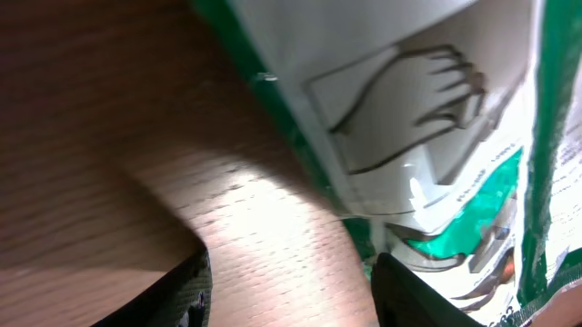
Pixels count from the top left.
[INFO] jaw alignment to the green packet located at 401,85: 2.3cm right, 6.0cm up.
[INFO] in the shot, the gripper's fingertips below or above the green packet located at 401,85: Below.
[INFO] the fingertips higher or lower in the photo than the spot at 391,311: Higher.
